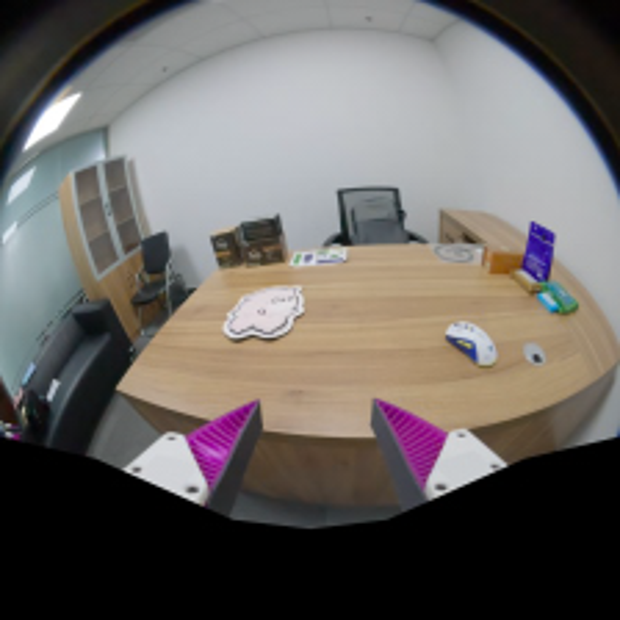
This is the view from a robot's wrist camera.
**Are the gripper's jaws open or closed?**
Open

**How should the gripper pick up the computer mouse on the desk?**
Grip it gently by its two sides and lift it straight up, without pressing its buttons.

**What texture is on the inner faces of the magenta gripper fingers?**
They have a row of raised parallel ridges.

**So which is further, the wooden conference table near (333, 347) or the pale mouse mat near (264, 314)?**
pale mouse mat

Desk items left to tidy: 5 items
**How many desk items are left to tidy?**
There are 5 items left to tidy.

